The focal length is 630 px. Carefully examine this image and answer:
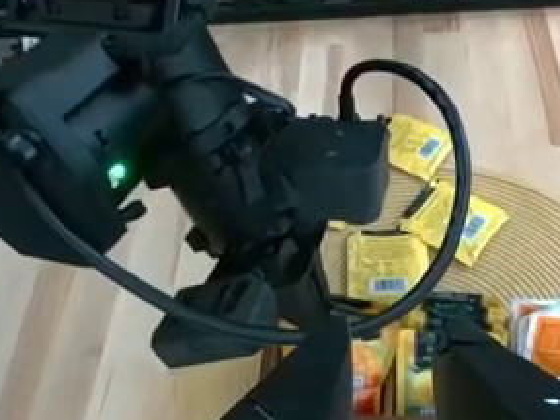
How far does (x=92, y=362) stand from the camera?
0.51m

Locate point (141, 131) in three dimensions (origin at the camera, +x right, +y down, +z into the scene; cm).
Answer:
(-5.5, -3.1, 26.5)

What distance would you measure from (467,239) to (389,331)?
0.439 feet

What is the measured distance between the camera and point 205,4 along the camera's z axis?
0.868ft

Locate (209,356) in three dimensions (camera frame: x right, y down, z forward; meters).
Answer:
(-0.031, 0.065, 0.286)

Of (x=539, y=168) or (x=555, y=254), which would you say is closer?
(x=555, y=254)

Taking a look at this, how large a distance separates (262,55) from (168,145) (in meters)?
0.43

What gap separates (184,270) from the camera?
0.55m

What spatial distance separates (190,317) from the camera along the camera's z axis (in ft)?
0.89

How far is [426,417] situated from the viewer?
389 millimetres

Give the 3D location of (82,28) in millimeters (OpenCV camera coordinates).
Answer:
(-76, -71, 262)

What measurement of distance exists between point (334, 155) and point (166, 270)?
0.29 m

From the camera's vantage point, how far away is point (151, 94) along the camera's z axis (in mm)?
273

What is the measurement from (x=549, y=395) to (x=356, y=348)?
347 millimetres

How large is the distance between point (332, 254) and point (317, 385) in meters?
0.46

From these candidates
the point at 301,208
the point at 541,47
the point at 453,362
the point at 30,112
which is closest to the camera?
the point at 453,362

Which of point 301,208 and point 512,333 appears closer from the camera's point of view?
point 301,208

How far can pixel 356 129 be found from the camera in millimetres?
310

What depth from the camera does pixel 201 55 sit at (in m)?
0.29

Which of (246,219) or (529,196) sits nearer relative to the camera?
(246,219)

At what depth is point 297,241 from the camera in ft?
1.09

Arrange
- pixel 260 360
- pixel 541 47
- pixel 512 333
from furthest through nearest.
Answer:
pixel 541 47
pixel 260 360
pixel 512 333

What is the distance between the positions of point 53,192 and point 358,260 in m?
0.32
